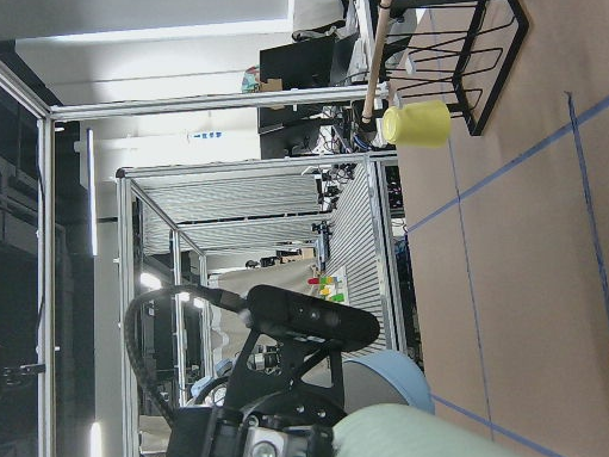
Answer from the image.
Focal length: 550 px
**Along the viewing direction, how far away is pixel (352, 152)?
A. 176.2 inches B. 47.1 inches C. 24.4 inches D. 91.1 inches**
D.

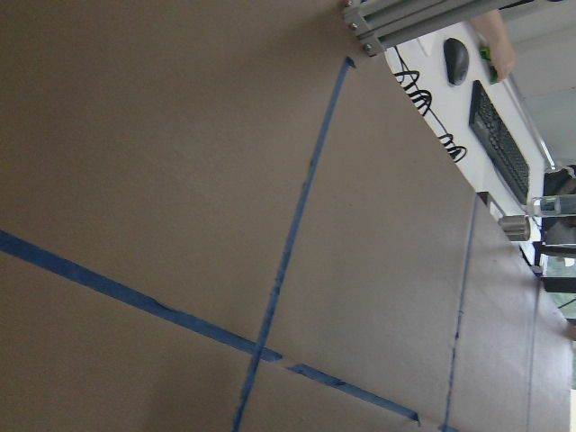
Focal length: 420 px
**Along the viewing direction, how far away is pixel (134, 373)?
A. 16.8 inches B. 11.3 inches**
B.

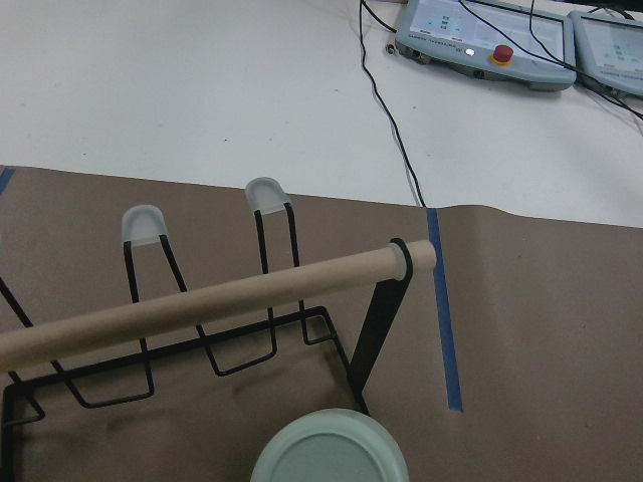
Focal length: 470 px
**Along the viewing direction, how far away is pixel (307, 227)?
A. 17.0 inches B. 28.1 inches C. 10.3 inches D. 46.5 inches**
A.

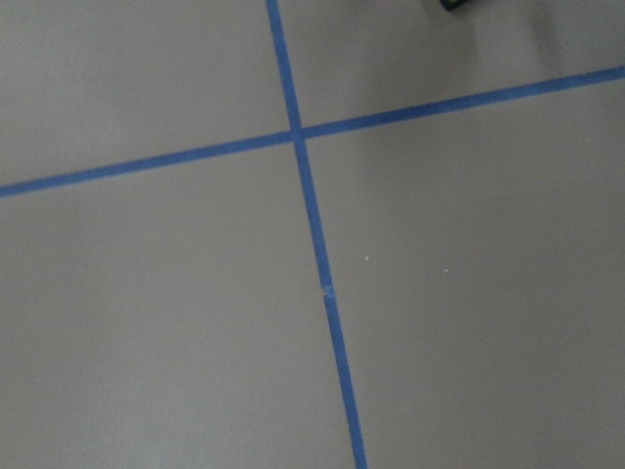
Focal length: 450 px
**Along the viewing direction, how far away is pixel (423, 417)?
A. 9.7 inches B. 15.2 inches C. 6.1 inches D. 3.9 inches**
B.

